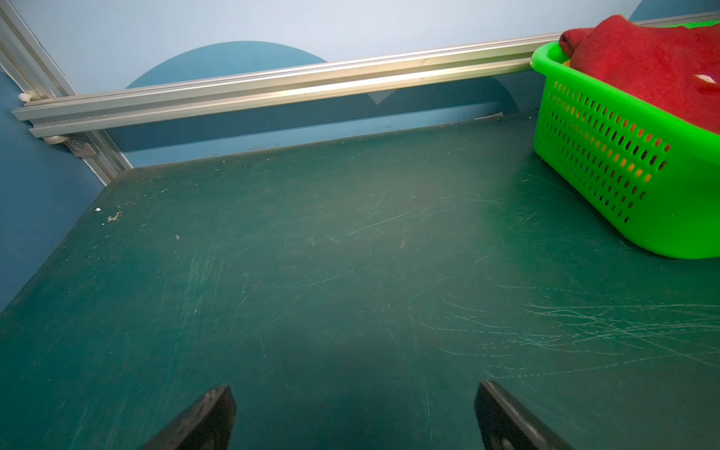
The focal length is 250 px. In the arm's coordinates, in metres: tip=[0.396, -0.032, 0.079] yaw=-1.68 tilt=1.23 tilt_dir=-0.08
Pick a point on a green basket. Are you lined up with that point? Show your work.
Green basket: at (638, 160)
Where the gripper would land, going straight down: (366, 414)
Offset right in the image ≈ 0.205 m
Offset up in the image ≈ 0.132 m
Image right, in the arm's axes = (cos(yaw), sin(yaw)) = (cos(-1.68), sin(-1.68)) = (-0.109, -0.994)
Image up, in the arm's axes = (-sin(yaw), cos(yaw)) = (0.994, -0.109)
Move = offset right × image right + offset up × image up = 0.205 × (-0.109, -0.994) + 0.132 × (0.994, -0.109) = (0.109, -0.218) m
Target = tip + move = (0.396, -0.032) + (0.109, -0.218) = (0.505, -0.250) m
Distance to move = √(0.109² + (-0.218)²) = 0.244 m
Lined up (within 0.02 m)? 0.244 ≥ 0.02, so no
